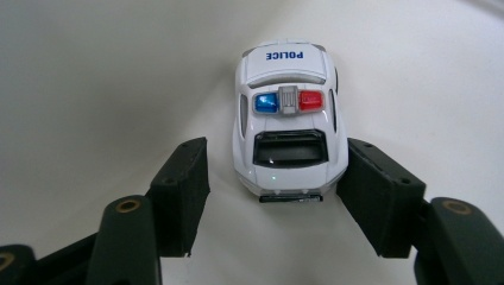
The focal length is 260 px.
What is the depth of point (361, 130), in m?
0.113
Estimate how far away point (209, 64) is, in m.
0.108
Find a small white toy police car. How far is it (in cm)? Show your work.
Location: (289, 134)
Edges: (287, 39), (291, 200)
Size in the image = √((291 − 287)² + (200 − 39)²) = 161 px
True size ≈ 5.5 cm
Depth = focal length × true size / size in the image = 260 × 5.5 / 161 = 8.9 cm
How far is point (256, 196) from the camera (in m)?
0.112
